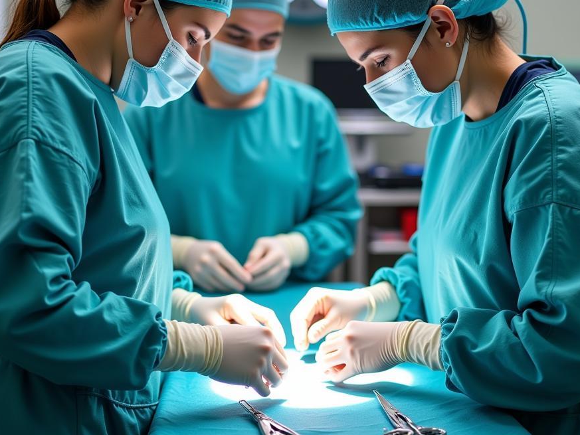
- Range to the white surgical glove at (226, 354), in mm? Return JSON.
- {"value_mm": 1303}
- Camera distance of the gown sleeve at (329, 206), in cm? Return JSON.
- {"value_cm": 203.5}
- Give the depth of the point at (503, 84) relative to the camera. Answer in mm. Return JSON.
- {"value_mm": 1381}
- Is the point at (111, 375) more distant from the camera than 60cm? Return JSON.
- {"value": true}
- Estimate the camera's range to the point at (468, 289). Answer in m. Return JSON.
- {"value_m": 1.342}
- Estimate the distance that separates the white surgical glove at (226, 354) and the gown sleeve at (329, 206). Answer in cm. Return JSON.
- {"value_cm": 76.0}
